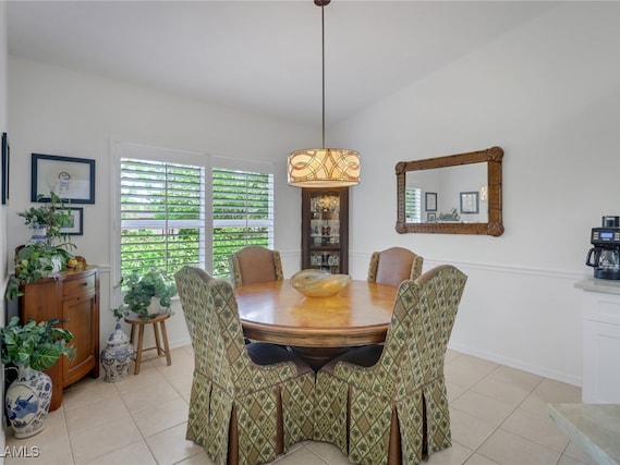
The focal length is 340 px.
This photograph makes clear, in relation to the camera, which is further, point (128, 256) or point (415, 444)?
point (128, 256)

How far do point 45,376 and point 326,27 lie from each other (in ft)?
10.6

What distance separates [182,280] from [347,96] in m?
3.03

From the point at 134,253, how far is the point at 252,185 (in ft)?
5.02

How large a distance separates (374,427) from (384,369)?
311 mm

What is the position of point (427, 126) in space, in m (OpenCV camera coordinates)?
(1.29, -1.16, 3.71)

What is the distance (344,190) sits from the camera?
4410mm

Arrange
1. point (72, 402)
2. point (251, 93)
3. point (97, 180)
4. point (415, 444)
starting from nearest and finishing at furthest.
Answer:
point (415, 444)
point (72, 402)
point (97, 180)
point (251, 93)

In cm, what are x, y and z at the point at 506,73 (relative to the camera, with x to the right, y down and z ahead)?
(181, -147, 311)

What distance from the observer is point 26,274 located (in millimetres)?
2250

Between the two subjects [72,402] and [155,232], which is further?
[155,232]

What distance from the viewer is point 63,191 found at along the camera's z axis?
289 cm

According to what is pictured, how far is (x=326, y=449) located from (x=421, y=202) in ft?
8.76

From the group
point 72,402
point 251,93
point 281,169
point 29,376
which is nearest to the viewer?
point 29,376

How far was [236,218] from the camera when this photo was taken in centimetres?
401

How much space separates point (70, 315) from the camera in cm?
253

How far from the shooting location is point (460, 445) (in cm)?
200

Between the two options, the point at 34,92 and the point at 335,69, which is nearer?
the point at 34,92

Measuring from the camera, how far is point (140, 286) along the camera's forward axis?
2.98 meters

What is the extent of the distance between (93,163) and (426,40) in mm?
3196

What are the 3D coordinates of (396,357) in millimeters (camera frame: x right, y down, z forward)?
(417, 607, 1639)

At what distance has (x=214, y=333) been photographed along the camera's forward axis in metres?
1.72

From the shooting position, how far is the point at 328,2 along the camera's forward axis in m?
2.45
